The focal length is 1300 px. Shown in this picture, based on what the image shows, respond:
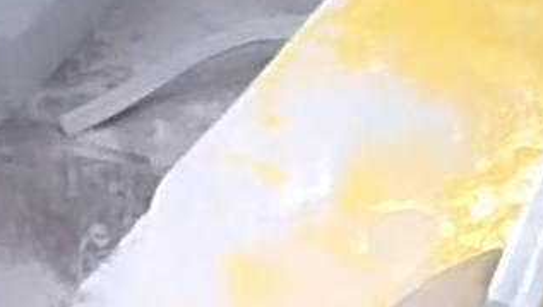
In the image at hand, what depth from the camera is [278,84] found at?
2.393 feet

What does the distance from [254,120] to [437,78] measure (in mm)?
117

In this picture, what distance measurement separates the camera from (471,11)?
80.2cm

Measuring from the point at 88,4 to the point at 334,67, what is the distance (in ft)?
3.034

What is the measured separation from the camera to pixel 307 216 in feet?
2.186

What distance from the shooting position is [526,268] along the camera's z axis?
50.0 centimetres

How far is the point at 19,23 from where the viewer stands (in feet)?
5.125

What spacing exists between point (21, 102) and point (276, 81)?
34.39 inches

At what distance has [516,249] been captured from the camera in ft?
1.648

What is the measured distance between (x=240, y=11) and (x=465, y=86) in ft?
3.277

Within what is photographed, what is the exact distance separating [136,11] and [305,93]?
96.4 cm

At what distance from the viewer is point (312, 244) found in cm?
65.2

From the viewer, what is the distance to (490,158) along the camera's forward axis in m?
0.689

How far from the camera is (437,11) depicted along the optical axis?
0.799 m

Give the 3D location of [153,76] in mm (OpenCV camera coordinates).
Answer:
(-145, -95, 1594)

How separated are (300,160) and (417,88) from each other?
0.085 m

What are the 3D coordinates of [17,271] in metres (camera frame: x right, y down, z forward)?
(-0.264, 0.123, 1.368)

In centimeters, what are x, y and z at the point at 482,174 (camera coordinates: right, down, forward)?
(11.0, 1.1, 68.0)
